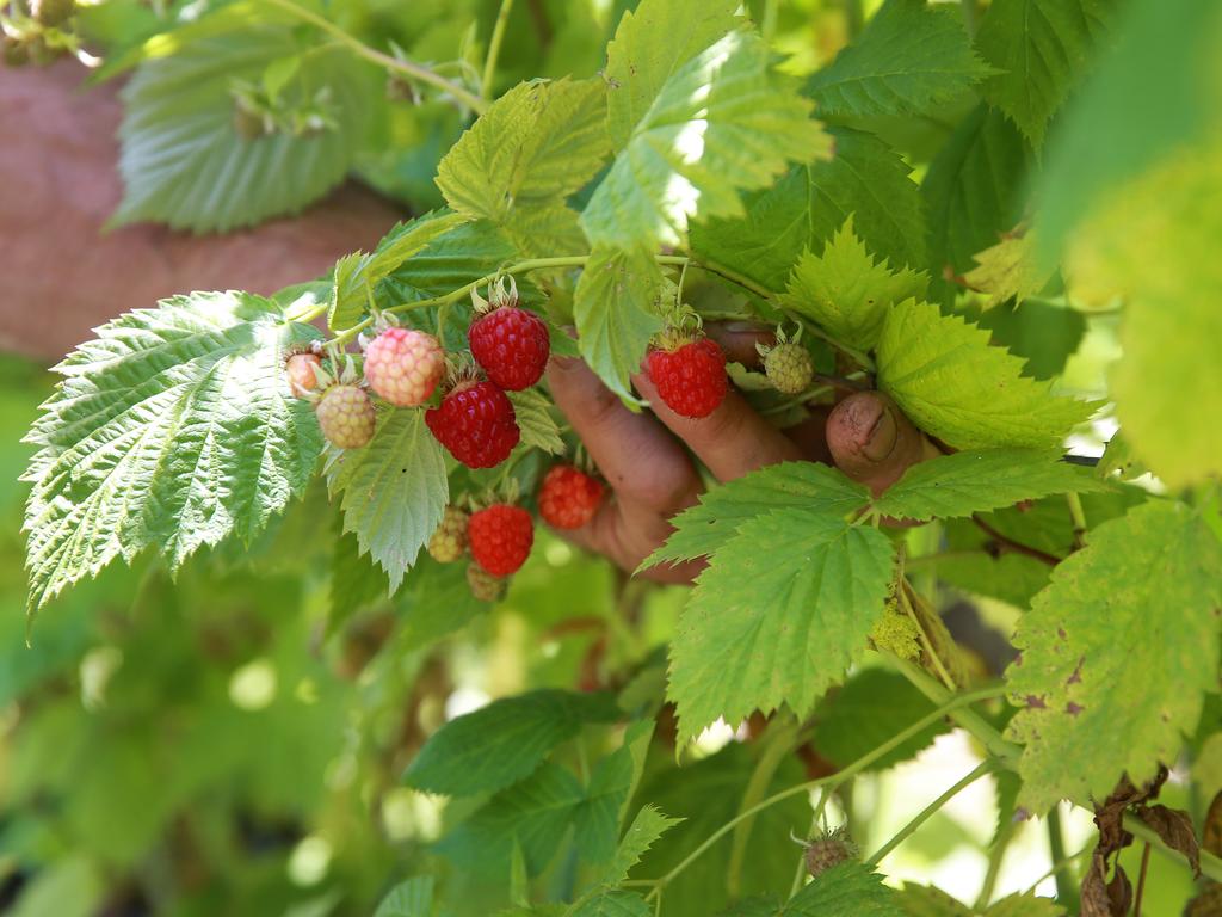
From the camera, how far is the thin green stem at (x=832, y=777)? I need it in millimetres.
=> 433 millimetres
Can you estimate how far the raspberry cluster at (x=424, y=371) is from the green leaf at (x=167, y=439)? I need it in millimetres.
=> 65 millimetres
What is the depth value of the spot at (x=1049, y=344)? I need it in millimetres.
=> 552 millimetres
please estimate depth for the green leaf at (x=167, y=439)
I need it in millimetres.
=> 407 millimetres
What distance is the pink unripe raspberry at (x=403, y=365) from the camera at? I need it in millimetres.
=> 382 millimetres
